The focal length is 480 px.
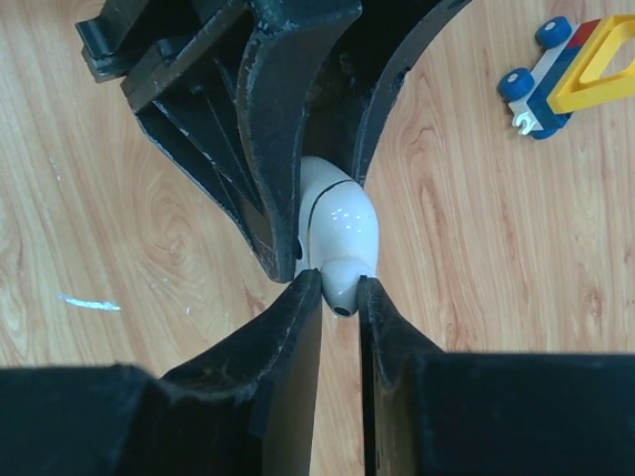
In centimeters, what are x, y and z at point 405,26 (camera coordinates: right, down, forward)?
(2.3, -5.4, 11.9)

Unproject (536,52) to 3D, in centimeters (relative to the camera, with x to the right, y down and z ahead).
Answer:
(19.6, -16.6, 40.4)

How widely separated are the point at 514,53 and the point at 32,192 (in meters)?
0.373

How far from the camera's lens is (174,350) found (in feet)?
1.024

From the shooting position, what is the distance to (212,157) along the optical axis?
0.507 feet

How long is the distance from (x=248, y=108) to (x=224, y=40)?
1.5cm

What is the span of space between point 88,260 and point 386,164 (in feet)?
0.686

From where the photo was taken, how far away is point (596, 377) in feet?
0.105

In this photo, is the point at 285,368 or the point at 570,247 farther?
the point at 570,247

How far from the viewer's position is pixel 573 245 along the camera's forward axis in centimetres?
46.2

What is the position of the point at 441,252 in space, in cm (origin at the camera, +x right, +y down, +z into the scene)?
(10.4, 1.2, 39.2)

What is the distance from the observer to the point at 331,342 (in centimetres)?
36.0

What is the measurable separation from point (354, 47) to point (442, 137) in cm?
25.8

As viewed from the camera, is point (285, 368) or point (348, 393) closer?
point (285, 368)

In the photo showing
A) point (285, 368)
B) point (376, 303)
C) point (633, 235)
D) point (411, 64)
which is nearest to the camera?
point (285, 368)

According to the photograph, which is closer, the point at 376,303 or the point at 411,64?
the point at 376,303

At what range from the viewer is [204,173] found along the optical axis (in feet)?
0.556

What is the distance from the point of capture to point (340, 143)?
16.0cm

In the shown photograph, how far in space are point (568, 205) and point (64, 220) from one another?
16.81 inches

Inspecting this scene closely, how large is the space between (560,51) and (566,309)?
9.98 inches

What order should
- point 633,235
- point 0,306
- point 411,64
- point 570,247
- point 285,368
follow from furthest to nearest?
point 633,235, point 570,247, point 0,306, point 411,64, point 285,368

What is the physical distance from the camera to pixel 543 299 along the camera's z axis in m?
0.453

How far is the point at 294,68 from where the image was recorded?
0.098m
